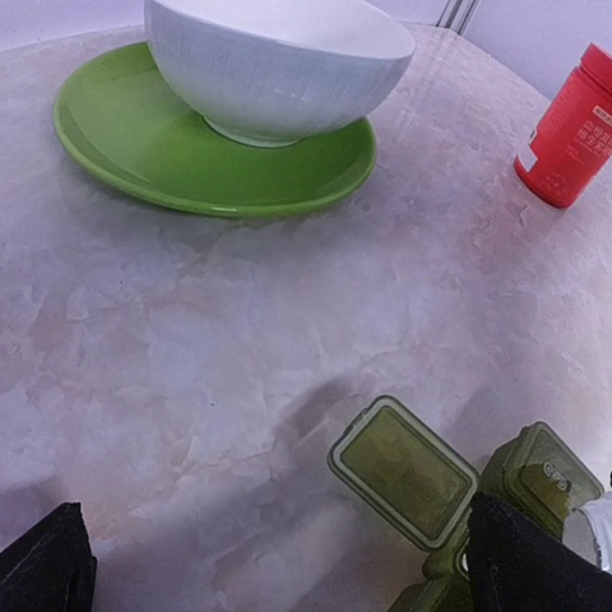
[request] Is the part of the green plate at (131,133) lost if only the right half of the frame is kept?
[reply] Yes
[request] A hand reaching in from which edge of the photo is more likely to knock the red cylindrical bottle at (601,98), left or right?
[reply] Right
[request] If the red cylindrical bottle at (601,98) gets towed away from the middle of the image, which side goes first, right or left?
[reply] Right
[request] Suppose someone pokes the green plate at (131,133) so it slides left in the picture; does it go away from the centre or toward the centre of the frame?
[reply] Away from the centre
